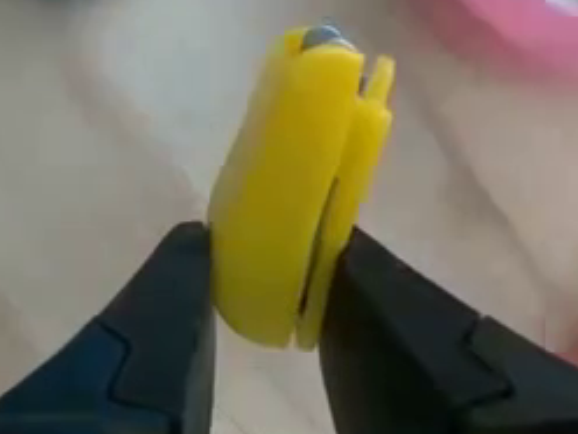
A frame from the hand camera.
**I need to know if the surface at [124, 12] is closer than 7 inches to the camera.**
yep

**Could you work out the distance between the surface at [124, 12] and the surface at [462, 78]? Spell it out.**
three inches

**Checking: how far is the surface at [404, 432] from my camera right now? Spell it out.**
three inches

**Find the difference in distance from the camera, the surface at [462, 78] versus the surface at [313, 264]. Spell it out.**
two inches

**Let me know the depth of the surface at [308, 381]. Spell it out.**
six inches

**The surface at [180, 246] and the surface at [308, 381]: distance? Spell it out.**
three inches

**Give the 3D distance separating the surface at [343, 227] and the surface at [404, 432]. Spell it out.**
one inch

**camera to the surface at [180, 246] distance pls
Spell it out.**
four inches

